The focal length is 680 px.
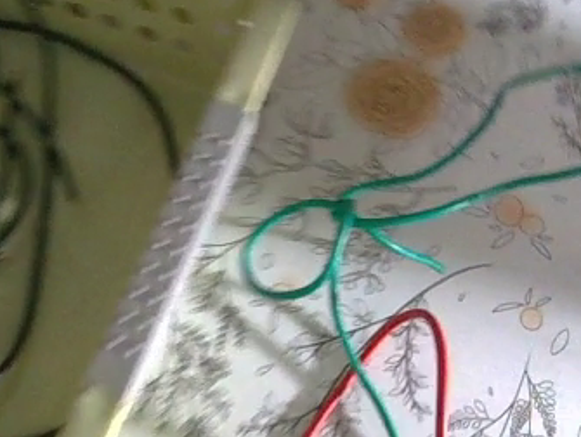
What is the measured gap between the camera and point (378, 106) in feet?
0.918

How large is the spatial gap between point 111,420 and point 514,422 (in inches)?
5.87

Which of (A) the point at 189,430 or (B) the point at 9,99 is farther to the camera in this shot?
(B) the point at 9,99

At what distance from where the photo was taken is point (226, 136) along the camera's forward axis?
171mm

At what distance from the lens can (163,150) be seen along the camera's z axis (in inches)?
10.17

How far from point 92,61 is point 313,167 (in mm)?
99

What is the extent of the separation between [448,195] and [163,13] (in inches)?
4.95

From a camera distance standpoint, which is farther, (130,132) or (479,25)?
(479,25)

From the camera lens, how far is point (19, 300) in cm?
22.7

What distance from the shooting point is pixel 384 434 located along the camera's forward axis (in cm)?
22.5

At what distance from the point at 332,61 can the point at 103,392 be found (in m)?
0.188

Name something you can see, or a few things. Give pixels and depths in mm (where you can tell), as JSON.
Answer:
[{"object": "green cable", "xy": [349, 222]}, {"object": "pale yellow basket", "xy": [219, 150], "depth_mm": 169}]

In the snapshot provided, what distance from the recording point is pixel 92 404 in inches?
5.47

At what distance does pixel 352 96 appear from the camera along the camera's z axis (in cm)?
28.1

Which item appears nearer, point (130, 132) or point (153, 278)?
point (153, 278)

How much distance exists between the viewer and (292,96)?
0.911 ft

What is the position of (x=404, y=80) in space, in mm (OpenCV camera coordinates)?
(46, -56, 287)

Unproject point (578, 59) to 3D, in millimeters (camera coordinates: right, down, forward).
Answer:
(120, -66, 299)
